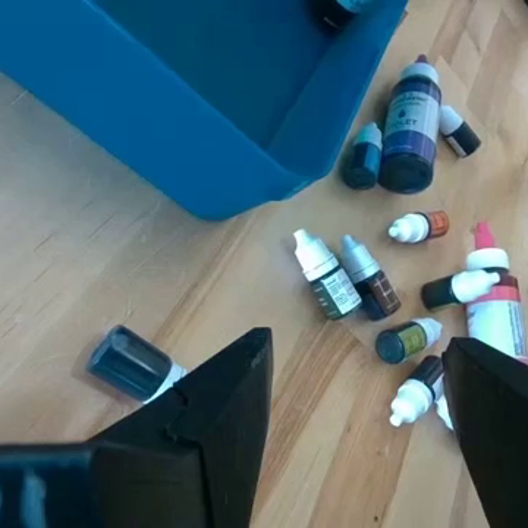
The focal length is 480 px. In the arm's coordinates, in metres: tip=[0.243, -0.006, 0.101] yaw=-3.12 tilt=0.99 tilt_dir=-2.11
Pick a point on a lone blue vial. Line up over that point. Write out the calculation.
Lone blue vial: pixel (128, 361)
Spot straight below the gripper: (169, 409)
Error right in the picture ≈ -0.025 m
Error up in the picture ≈ 0.013 m
Picture right, in the arm's axes = (cos(yaw), sin(yaw)) = (cos(-3.12), sin(-3.12)) = (-1.000, -0.022)
Picture up, in the arm's axes = (-sin(yaw), cos(yaw)) = (0.022, -1.000)
Move = error right × picture right + error up × picture up = -0.025 × (-1.000, -0.022) + 0.013 × (0.022, -1.000) = (0.025, -0.012) m
New position = tip + move = (0.243, -0.006) + (0.025, -0.012) = (0.268, -0.018) m
Distance to move = √(0.025² + (-0.012)²) = 0.028 m
Already lined up (within 0.02 m)? 0.028 ≥ 0.02, so no
